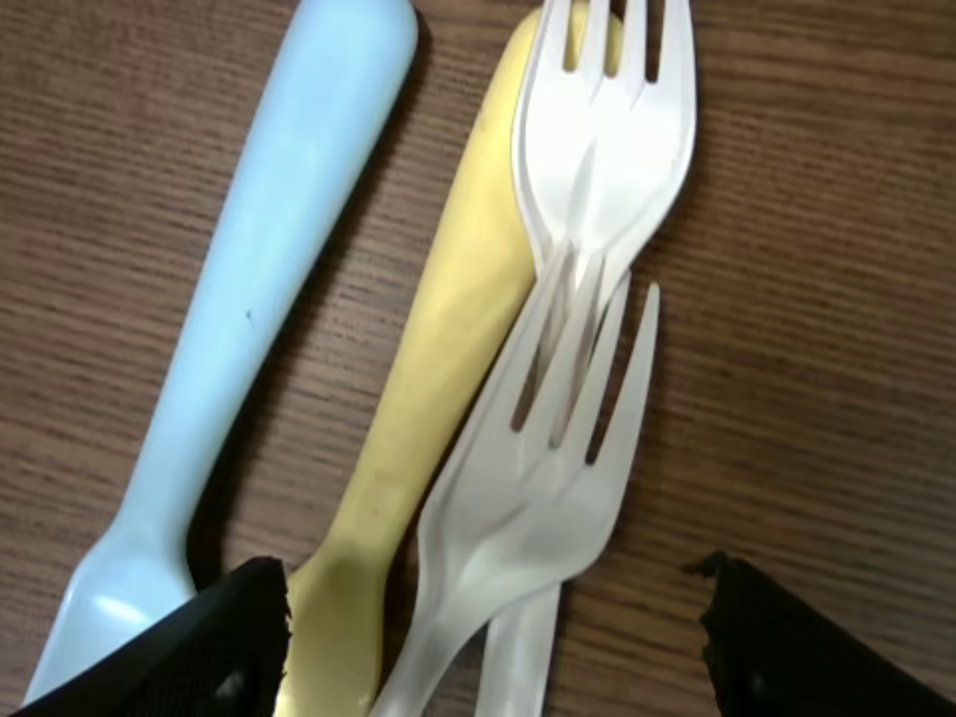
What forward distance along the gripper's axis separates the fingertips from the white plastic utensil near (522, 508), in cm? Roughly 1.6 cm.
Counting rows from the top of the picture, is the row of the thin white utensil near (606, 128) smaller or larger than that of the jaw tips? Smaller.
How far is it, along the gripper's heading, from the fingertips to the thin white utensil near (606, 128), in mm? Roughly 38 mm.
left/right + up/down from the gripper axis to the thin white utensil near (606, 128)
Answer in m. 0.017 m to the right, 0.060 m up.
